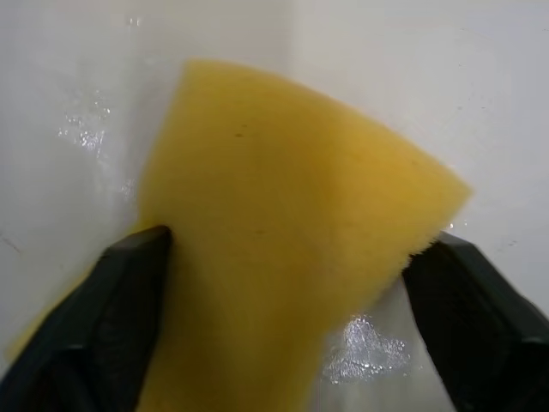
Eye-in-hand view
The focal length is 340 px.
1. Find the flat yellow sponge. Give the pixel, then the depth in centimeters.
(292, 250), 8 centimeters
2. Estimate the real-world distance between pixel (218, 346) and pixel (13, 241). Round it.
7 centimeters
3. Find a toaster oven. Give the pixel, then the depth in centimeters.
I can't answer that: there isn't a toaster oven in the photo.
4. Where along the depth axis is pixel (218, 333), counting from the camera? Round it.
8 centimeters
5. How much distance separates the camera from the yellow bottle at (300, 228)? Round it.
I don't see any yellow bottle in this image.
